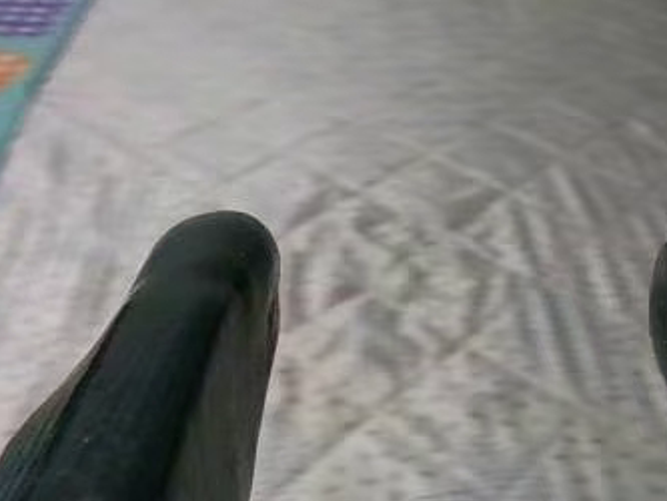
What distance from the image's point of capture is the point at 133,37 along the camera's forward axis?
100.0 centimetres

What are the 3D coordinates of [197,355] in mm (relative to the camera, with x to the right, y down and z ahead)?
(-12, 9, 72)

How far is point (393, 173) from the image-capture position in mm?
766

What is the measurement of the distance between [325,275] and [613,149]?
0.35 m

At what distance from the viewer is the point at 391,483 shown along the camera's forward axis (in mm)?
491

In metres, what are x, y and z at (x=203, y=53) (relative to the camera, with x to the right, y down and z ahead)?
(-0.152, -0.233, 0.969)

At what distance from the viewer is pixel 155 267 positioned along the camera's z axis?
0.290 feet

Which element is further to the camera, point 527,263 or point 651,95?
point 651,95

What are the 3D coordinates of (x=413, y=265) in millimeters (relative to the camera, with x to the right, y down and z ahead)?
(66, 13, 656)

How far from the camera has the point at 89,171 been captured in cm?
76.9

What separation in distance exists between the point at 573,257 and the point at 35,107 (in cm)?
56.8

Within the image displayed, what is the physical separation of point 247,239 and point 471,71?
890mm

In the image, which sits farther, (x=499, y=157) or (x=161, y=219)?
(x=499, y=157)

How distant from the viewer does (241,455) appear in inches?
3.44

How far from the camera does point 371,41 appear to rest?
100.3 centimetres

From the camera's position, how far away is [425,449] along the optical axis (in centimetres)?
51.0

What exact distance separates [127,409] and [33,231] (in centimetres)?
67.2

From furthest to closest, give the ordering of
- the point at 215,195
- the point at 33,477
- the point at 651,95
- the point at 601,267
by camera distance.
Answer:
the point at 651,95, the point at 215,195, the point at 601,267, the point at 33,477

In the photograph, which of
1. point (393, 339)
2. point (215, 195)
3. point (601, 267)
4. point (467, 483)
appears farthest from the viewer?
point (215, 195)

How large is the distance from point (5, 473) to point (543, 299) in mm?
586

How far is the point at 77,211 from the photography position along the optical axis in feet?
2.35

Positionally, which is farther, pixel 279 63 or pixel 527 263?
pixel 279 63

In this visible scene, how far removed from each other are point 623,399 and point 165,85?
59.9 centimetres
